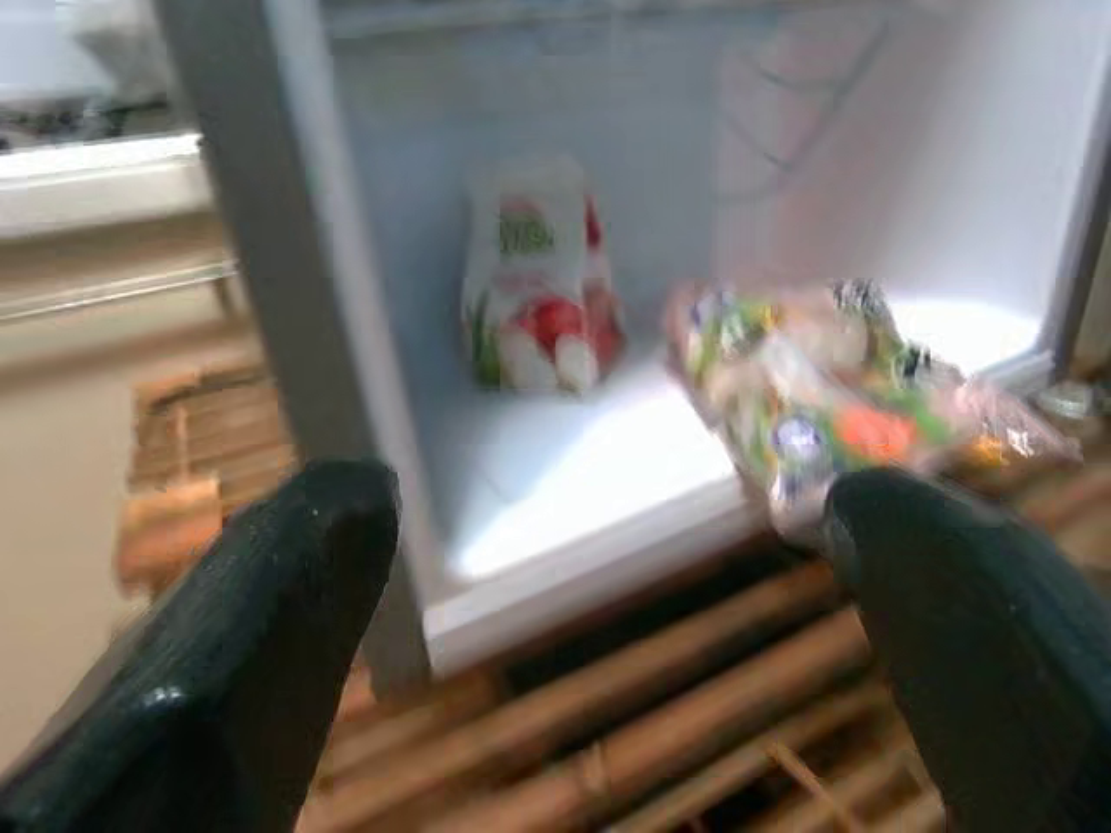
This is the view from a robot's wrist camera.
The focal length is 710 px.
What width must the gripper clear to close on the small red-and-white carton located at (530, 278)?
7.7 centimeters

How much does the small red-and-white carton located at (530, 278) measure along its longest side?
12.1 centimeters

